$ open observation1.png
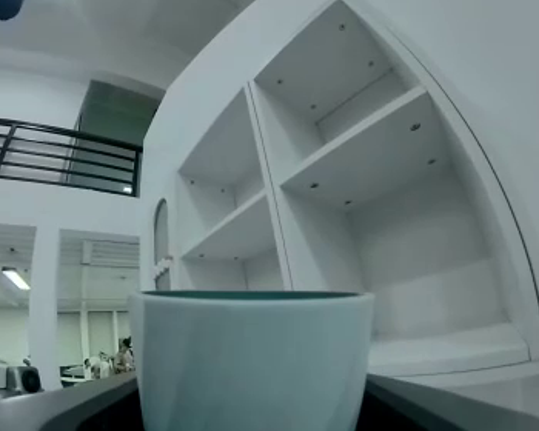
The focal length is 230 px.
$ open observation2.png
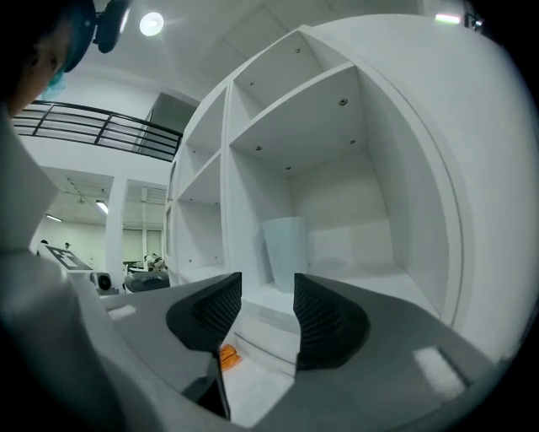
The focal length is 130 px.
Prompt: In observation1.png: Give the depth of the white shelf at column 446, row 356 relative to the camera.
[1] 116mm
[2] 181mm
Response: 2

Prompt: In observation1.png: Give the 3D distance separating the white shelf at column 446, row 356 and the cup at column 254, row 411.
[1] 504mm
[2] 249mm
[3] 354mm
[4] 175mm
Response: 2

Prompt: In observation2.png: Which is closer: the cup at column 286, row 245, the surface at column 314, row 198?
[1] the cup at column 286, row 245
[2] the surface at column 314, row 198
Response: 1

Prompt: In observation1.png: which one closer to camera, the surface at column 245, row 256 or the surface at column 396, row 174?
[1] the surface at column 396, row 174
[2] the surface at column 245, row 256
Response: 1

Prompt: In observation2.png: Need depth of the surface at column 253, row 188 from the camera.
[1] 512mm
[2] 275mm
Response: 2

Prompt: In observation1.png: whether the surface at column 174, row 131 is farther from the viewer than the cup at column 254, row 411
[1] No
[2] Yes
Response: 2

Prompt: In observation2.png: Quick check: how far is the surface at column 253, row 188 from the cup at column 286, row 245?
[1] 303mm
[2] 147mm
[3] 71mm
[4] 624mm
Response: 2

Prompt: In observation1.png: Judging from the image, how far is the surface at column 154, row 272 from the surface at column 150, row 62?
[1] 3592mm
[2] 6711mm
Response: 1

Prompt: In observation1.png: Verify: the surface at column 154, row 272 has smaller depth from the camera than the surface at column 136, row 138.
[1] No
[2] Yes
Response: 2

